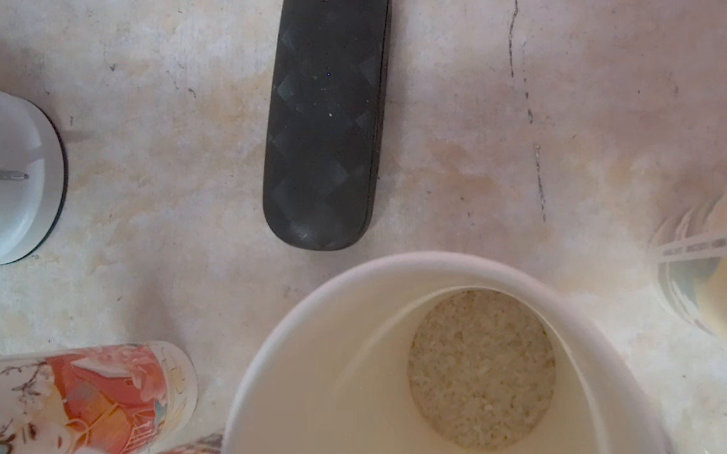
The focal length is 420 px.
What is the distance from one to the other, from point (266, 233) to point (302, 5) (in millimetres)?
129

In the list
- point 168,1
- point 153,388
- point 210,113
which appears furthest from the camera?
point 168,1

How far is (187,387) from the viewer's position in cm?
29.3

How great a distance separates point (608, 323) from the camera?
0.214 m

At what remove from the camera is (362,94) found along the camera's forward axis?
9.74 inches

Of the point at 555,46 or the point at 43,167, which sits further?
the point at 43,167

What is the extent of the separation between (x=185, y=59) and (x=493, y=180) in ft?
0.748

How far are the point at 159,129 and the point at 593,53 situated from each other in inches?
11.35

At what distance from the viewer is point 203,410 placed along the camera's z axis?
0.977 feet

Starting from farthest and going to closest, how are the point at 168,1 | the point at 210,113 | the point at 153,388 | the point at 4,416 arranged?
the point at 168,1 > the point at 210,113 > the point at 153,388 > the point at 4,416

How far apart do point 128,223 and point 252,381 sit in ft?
0.909

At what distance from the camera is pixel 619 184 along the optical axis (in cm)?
21.9

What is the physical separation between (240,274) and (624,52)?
0.878ft

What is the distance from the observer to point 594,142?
0.226 meters

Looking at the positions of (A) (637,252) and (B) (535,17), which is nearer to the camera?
(A) (637,252)

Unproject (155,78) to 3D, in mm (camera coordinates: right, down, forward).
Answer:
(-140, -95, 334)

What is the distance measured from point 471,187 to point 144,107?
23.8cm

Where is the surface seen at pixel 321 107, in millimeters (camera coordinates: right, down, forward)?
(-21, -61, 248)

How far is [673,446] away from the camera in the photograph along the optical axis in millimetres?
196

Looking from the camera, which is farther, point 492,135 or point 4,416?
point 492,135

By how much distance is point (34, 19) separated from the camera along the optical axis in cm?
37.6

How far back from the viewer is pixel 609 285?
216mm

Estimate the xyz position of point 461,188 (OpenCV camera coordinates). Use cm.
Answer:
(6.1, -2.1, 25.0)
